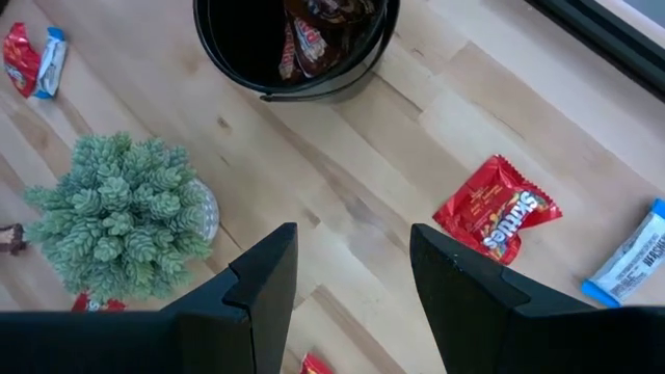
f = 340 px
L/R of the blue-and-white candy at (629, 259) w.r.t. gripper - Right
fingertip-to-red candy at (497, 208) lateral offset - 13.0 centimetres to the right
the blue-and-white candy at (629, 259) camera depth - 25.9 centimetres
